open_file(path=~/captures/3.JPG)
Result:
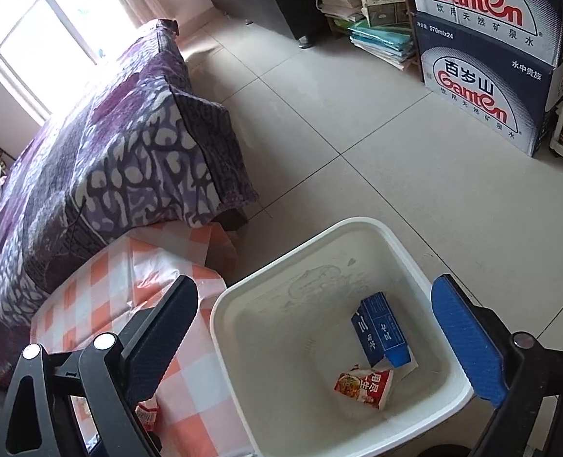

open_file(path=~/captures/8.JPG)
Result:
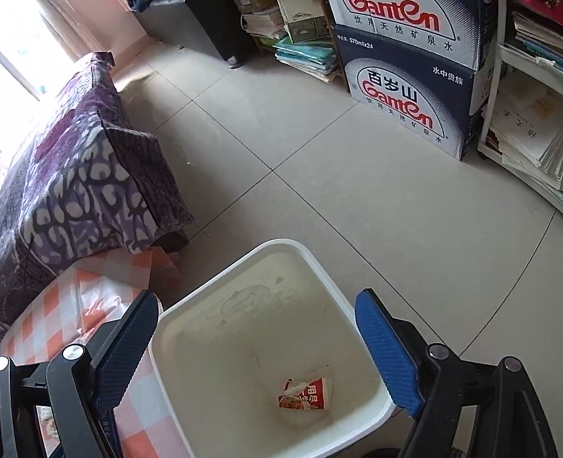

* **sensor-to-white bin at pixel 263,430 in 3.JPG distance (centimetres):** 25.7
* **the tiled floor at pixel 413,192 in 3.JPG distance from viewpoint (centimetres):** 57.3
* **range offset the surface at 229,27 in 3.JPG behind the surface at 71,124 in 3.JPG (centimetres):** 78.5
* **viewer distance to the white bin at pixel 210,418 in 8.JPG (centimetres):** 29.1
